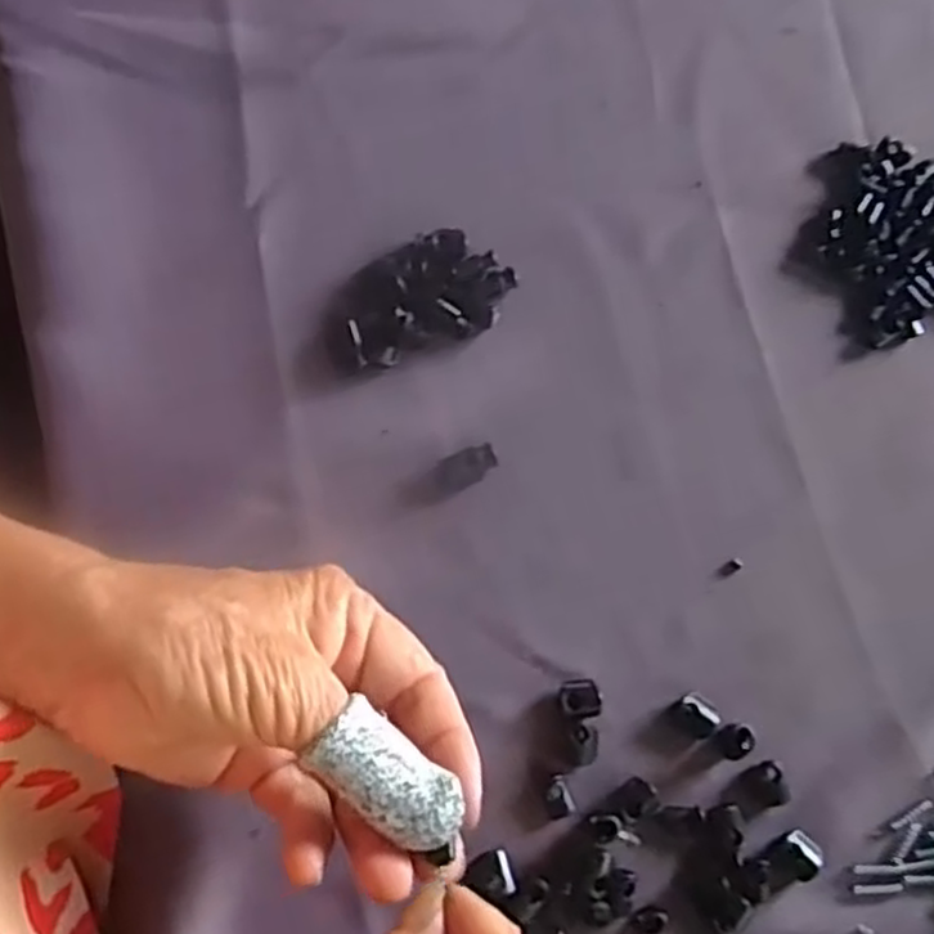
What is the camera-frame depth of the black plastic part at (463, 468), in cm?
34.4
